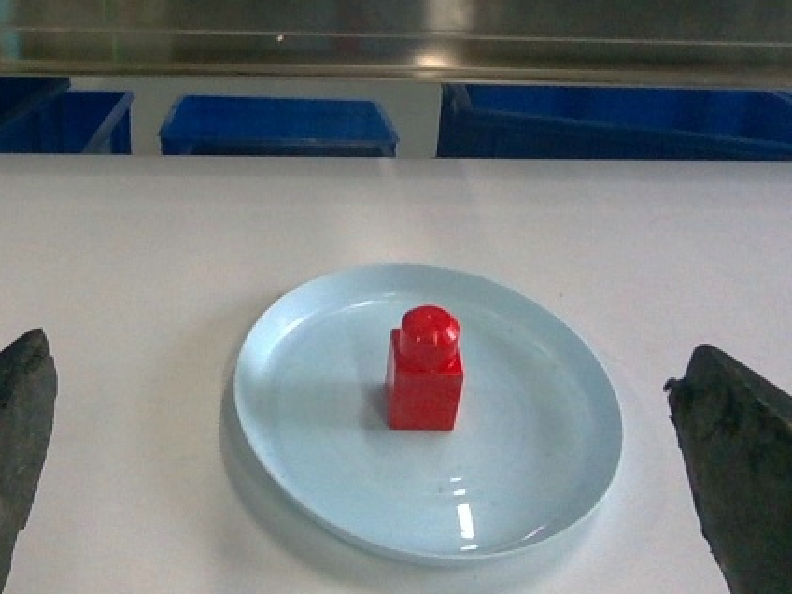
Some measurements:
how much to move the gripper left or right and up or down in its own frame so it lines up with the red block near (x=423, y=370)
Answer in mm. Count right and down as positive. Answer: 45, 167
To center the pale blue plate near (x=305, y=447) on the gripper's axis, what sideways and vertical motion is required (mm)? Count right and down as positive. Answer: -8, 203
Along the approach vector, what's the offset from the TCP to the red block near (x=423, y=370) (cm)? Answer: 17.3
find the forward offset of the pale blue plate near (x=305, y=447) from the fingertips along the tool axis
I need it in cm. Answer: 16.1
